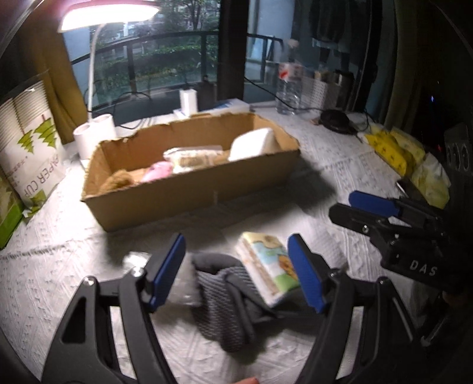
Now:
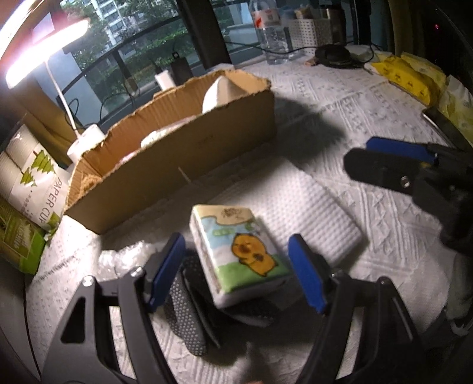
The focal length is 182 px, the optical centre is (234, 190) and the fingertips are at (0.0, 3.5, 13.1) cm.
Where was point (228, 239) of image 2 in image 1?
[275, 258]
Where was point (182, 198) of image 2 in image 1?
[207, 217]
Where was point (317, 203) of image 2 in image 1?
[321, 238]
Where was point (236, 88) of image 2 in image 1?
[276, 142]
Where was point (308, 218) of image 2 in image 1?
[315, 246]
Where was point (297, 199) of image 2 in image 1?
[307, 233]
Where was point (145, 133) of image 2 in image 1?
[170, 145]
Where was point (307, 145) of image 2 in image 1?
[309, 195]
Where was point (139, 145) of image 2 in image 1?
[162, 154]
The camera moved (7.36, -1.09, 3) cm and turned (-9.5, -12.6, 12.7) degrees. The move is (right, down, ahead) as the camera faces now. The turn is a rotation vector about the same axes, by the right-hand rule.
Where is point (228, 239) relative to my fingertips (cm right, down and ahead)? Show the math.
Match in image 1: (275, 258)
Lens distortion: small
Corrected for the turn = (275, 258) rotated by (9.5, 12.6, -12.7) degrees = (329, 214)
Shift in x = 329 - 228 = 101 px
Pixels from centre = 329 - 234 = 95 px
Depth = (focal length · move right - pixels from centre · move ahead) / shift = (182 · 7.36 - 95 · 3) / 101 = (1339.52 - 285) / 101 = 1054.52 / 101 = 10.4 cm
Right of the camera = (x - centre x) · depth / focal length = (228 - 234) · 10.4 / 182 = -0.3 cm
Down from the camera = (y - centre y) · depth / focal length = (239 - 190) · 10.4 / 182 = 2.8 cm
From the fingertips = (right, down, depth) - fingertips = (-0.3, 2.8, 10.4) - (0.0, 3.5, 13.1) = (-0.3, -0.7, -2.7) cm
Would closing now pinch that exact spot? maybe
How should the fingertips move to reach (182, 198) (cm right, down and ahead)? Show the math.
Match in image 1: (207, 217)
Lens distortion: small
Corrected for the turn = (207, 217) rotated by (9.5, 12.6, -12.7) degrees = (250, 187)
Shift in x = 250 - 182 = 68 px
Pixels from centre = 250 - 234 = 16 px
Depth = (focal length · move right - pixels from centre · move ahead) / shift = (182 · 7.36 - 16 · 3) / 68 = (1339.52 - 48) / 68 = 1291.52 / 68 = 19.0 cm
Right of the camera ≈ -5.7 cm
Down from the camera ≈ 0.9 cm
From the fingertips = (right, down, depth) - fingertips = (-5.7, 0.9, 19.0) - (0.0, 3.5, 13.1) = (-5.7, -2.6, 5.9) cm
Would closing now pinch that exact spot? no
